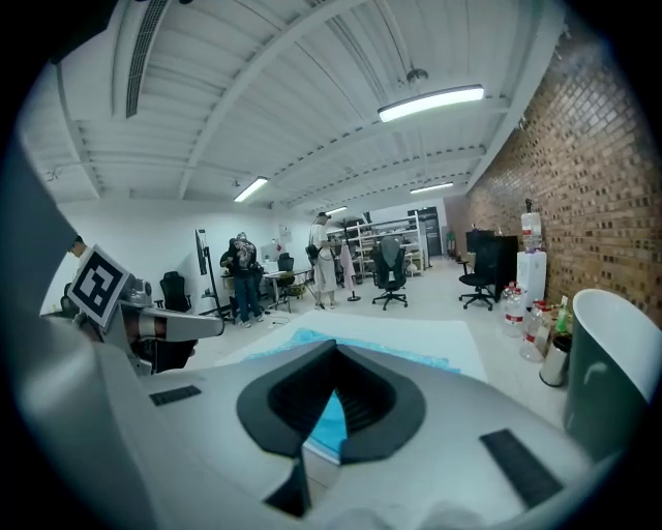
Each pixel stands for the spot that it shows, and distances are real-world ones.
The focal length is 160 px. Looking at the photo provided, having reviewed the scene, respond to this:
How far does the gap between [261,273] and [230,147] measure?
2.408 meters

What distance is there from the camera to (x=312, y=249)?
270.0 centimetres

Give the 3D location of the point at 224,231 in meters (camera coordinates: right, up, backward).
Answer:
(-2.675, 0.788, -3.347)

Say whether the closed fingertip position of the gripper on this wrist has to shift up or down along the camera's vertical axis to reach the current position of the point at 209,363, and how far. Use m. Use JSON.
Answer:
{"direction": "down", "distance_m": 1.193}

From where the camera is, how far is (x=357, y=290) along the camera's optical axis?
12.688ft

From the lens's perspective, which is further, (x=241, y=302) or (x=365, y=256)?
(x=365, y=256)

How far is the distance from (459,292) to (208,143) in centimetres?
485.4

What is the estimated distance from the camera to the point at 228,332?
219.1 cm

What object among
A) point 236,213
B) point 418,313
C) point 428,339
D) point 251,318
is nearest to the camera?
point 428,339

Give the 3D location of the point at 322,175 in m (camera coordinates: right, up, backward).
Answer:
(-0.259, 2.026, -3.304)

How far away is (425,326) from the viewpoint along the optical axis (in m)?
0.541

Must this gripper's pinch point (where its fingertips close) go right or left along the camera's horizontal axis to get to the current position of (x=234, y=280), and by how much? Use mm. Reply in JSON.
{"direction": "left", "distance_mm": 1740}

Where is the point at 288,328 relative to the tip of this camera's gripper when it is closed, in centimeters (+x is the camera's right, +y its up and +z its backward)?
(-21.2, -26.3, -59.7)

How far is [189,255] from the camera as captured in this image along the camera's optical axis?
104.45 inches

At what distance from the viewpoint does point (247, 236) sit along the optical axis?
12.642ft

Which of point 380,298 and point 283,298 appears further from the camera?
point 283,298

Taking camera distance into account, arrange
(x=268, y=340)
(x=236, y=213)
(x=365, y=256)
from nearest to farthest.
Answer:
1. (x=268, y=340)
2. (x=236, y=213)
3. (x=365, y=256)

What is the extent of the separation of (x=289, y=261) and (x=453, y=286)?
153.94 inches

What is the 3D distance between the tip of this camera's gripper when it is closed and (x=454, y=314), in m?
2.482

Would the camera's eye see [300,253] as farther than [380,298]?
Yes

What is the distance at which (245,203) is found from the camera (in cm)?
379.2

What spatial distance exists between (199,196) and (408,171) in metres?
5.023

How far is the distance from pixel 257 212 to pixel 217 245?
1.497 meters

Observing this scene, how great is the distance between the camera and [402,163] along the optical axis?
9.500 feet

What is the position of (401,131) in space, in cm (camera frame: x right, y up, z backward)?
(108.1, 207.6, -190.6)

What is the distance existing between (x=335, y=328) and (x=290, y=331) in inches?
8.36

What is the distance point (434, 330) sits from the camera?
49.9 cm
